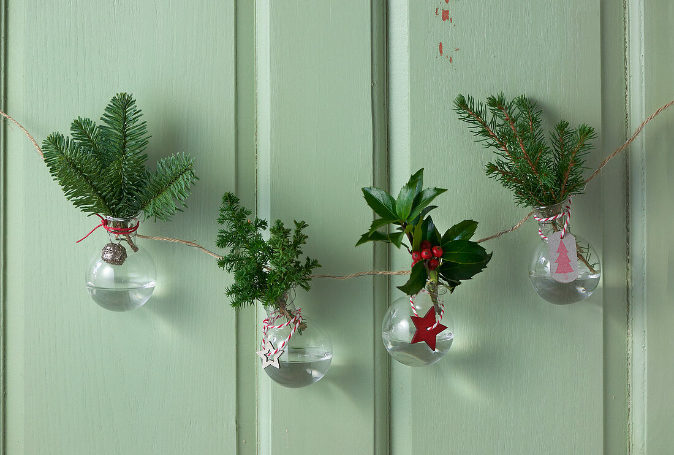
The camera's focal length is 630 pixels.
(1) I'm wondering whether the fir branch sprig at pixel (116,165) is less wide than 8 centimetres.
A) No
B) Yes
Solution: A
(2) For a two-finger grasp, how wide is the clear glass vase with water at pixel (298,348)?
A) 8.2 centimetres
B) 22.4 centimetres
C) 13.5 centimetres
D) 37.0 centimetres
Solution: A
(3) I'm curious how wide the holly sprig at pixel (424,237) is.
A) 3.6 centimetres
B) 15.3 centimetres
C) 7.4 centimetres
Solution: B
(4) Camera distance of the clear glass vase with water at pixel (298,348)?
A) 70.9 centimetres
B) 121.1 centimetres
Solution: A
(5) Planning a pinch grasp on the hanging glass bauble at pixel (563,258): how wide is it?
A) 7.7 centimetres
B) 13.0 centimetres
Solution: A
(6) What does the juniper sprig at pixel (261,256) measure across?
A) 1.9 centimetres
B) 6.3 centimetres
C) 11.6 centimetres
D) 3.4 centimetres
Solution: C
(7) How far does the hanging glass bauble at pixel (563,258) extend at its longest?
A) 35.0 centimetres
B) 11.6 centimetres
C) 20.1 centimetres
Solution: B
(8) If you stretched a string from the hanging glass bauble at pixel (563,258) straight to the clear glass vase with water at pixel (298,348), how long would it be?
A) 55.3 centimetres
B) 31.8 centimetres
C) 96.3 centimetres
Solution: B
